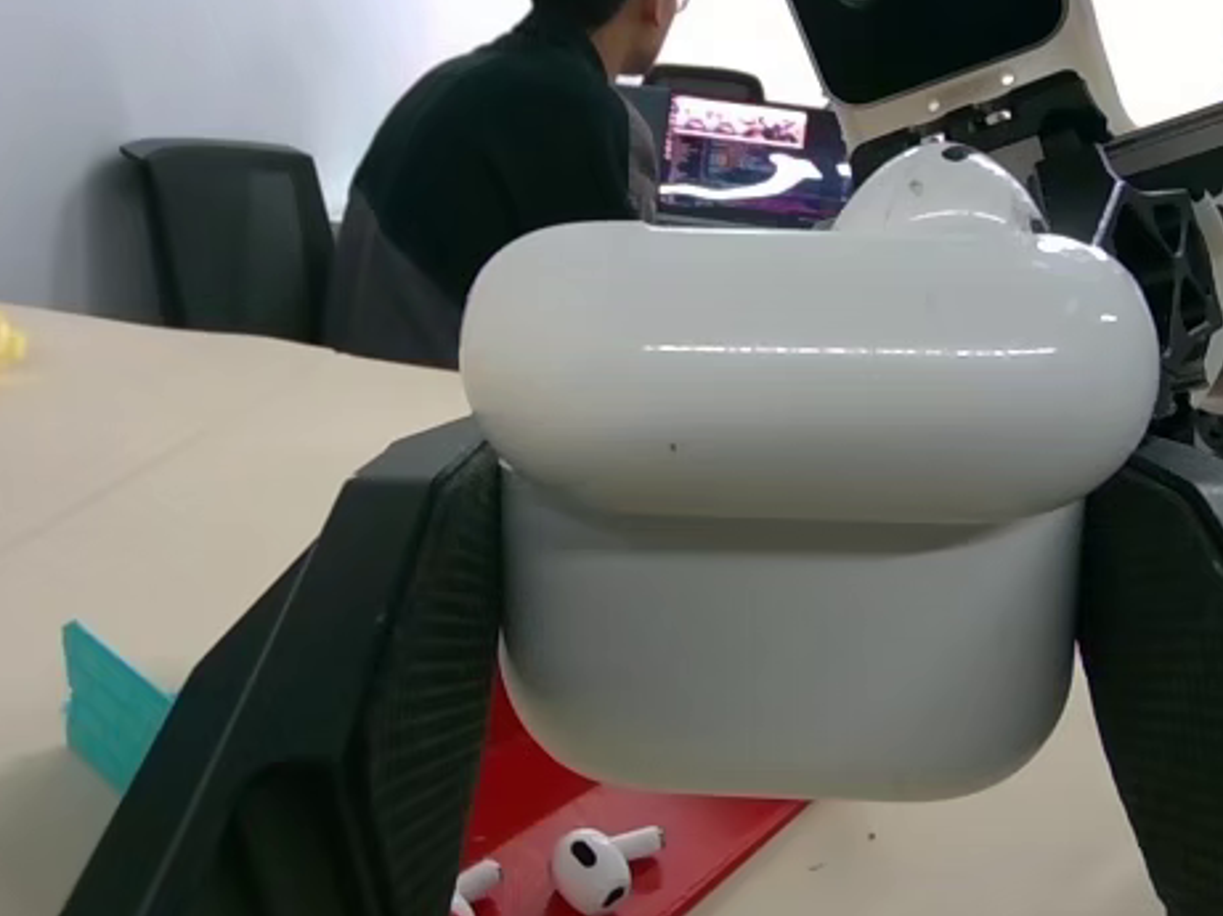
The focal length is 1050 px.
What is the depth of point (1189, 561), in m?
0.072
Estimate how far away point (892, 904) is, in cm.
27.2
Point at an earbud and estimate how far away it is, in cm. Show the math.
Position in the image: (592, 864)
Endpoints: (605, 836), (608, 910)
Size in pixels = √((608 - 605)² + (910 - 836)²) = 74 px
Physical size ≈ 1.7 cm
Depth = focal length · physical size / size in pixels = 1050 · 1.7 / 74 = 24.1 cm
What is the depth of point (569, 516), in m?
0.084
